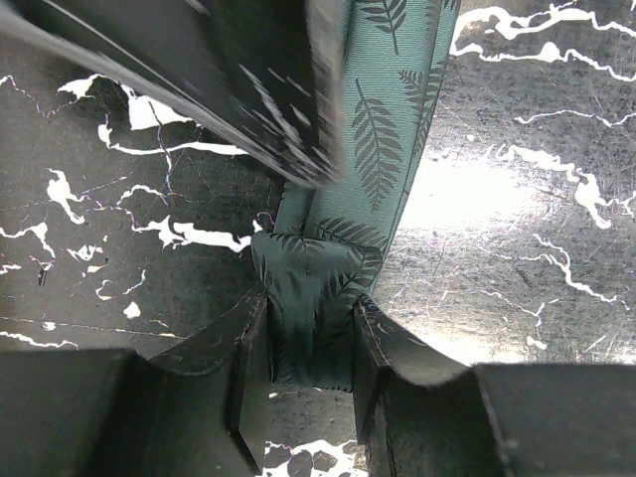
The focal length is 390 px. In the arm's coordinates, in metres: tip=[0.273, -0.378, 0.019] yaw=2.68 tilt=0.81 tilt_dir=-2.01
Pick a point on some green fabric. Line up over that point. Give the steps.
Green fabric: pixel (321, 257)
Where the gripper would land: (314, 292)
Gap right in the image ≈ 0.002 m
Gap up in the image ≈ 0.016 m
Image right, in the arm's axes = (cos(yaw), sin(yaw)) = (cos(2.68), sin(2.68)) = (-0.895, 0.445)
Image up, in the arm's axes = (-sin(yaw), cos(yaw)) = (-0.445, -0.895)
Move = gap right · image right + gap up · image up = 0.002 · (-0.895, 0.445) + 0.016 · (-0.445, -0.895) = (-0.009, -0.013) m
Target = tip + move = (0.273, -0.378) + (-0.009, -0.013) = (0.264, -0.391) m
Distance to move = √((-0.009)² + (-0.013)²) = 0.016 m
Already lined up (within 0.02 m)? 0.016 < 0.02, so yes
